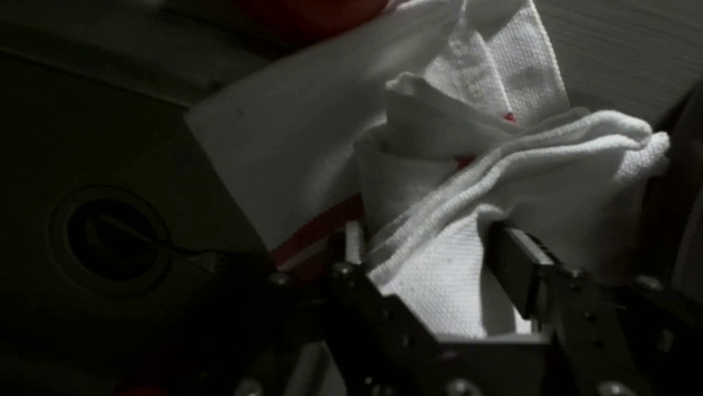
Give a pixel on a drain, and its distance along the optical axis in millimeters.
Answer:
[112,234], 390 millimeters

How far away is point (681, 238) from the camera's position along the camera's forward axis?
0.15 m

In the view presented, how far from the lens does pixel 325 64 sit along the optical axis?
15.7 cm

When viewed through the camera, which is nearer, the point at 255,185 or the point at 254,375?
the point at 254,375

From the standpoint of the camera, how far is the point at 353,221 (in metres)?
0.17

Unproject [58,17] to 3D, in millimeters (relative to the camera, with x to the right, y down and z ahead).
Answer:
(-117, -72, 161)

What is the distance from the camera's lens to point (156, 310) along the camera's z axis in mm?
407

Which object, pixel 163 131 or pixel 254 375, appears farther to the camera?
pixel 163 131

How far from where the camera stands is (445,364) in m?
0.08

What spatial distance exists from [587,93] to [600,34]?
23 millimetres

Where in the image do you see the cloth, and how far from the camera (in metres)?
(434, 275), 0.149 metres

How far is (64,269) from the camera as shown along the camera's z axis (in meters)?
0.40

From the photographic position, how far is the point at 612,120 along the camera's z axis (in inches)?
6.03

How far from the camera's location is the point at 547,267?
0.13 meters

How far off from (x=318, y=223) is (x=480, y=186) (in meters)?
0.07

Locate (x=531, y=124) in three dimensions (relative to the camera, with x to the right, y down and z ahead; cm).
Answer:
(7.3, -3.1, 16.3)

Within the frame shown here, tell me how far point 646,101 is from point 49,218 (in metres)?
0.47

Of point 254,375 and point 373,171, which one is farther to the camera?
point 373,171

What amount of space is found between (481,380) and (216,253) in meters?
0.34
